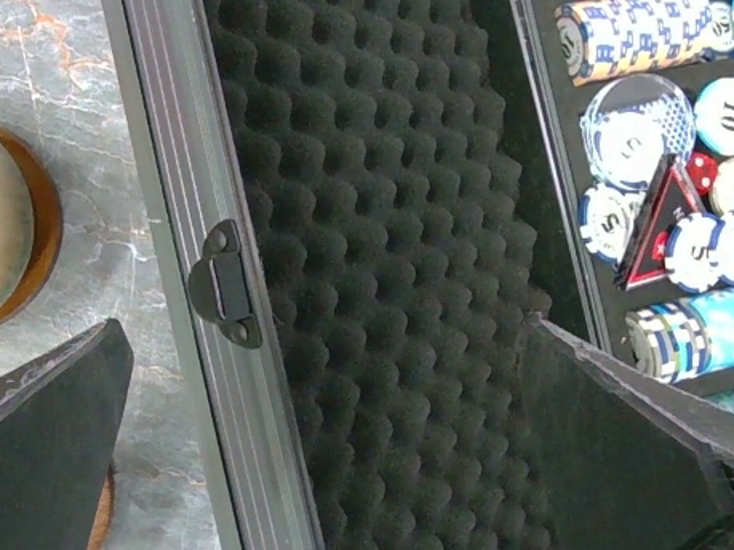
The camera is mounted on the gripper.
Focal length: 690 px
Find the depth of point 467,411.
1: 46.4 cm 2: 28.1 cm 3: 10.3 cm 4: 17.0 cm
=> 2
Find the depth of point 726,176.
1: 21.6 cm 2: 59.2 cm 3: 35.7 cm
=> 3
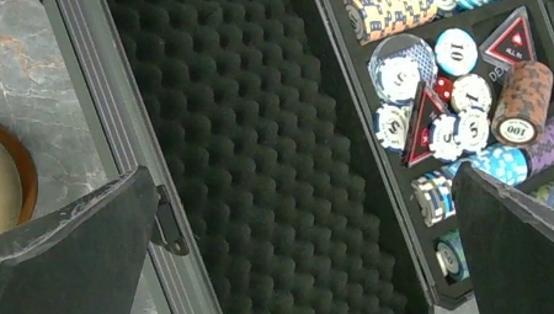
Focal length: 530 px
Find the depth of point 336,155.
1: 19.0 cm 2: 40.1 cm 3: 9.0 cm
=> 2
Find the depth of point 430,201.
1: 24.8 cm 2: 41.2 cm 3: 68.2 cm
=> 2
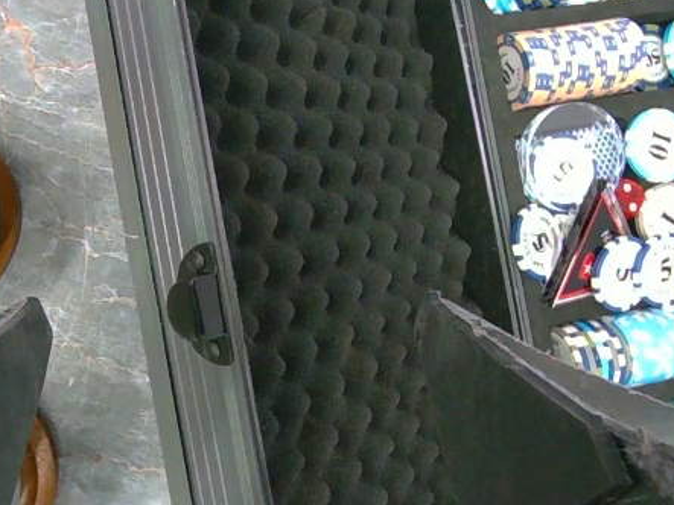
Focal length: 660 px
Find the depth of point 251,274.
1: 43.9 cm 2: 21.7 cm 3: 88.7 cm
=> 2
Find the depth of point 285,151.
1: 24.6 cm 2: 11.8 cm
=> 1
